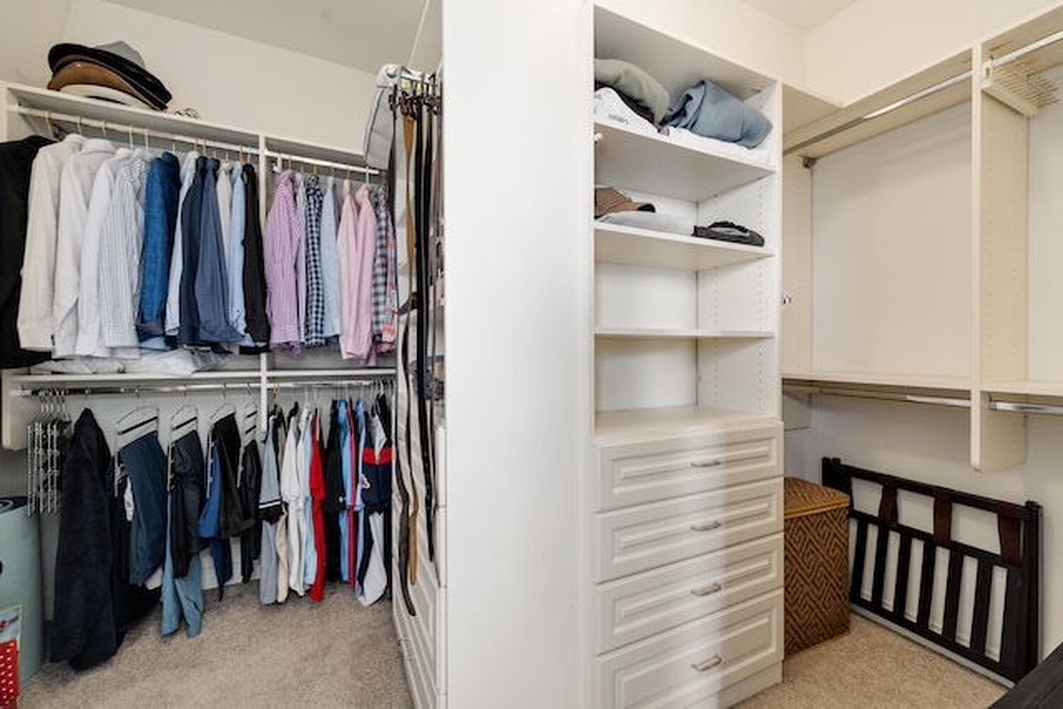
<question>How far from the camera would you say the woven storage basket at pixel column 814, row 563 is? Answer in feet.</question>
<answer>5.3 ft.</answer>
<question>The folded black clothing at pixel column 729, row 233 is less than 2 ft from camera, true? (Y/N)</question>
<answer>N.</answer>
<question>Where along the depth axis is the black fedora hat at pixel column 113, row 63, counting from the camera? Answer in feet.</question>
<answer>5.3 ft.</answer>
<question>Which object lies further away from the lens, the spot at column 916, row 475 or the spot at column 470, row 47?</question>
<answer>The spot at column 916, row 475.</answer>
<question>For the spot at column 721, row 394 and the spot at column 726, row 562, how much farther from the camera is the first? Answer in feet.</question>
<answer>0.9 ft.</answer>
